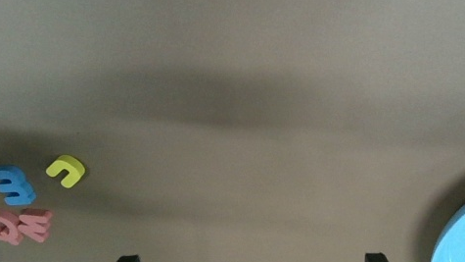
The length of the blue letter is about 39 millimeters.
In camera coordinates, the blue letter has a depth of 307 millimeters.
